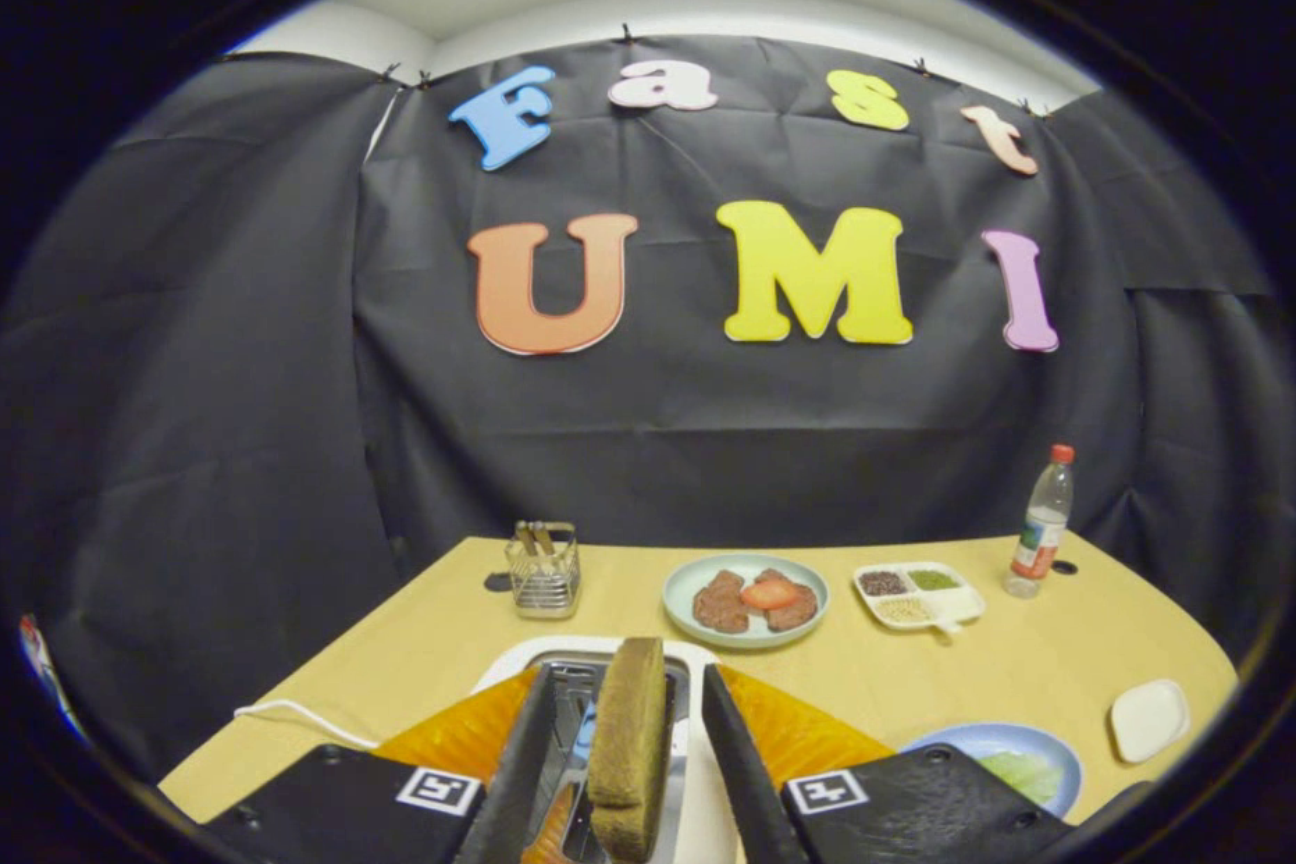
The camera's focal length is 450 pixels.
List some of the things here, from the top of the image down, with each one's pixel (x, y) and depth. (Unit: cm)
- yellow letter M: [857, 260], 66.1 cm
- orange letter U: [508, 316], 74.2 cm
- metal wire basket: [541, 557], 48.7 cm
- light blue plate: [680, 587], 55.1 cm
- cooked meat patty: [719, 605], 50.1 cm
- cooked meat patty: [804, 608], 47.2 cm
- white divided tray: [946, 610], 42.3 cm

